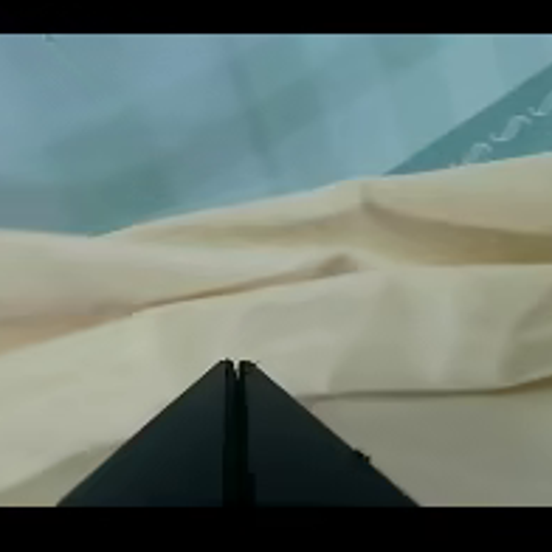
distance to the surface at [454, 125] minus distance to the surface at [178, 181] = 88 millimetres
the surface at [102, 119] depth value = 238 millimetres
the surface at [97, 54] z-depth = 236 millimetres
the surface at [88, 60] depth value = 234 millimetres
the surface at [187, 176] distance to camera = 258 millimetres
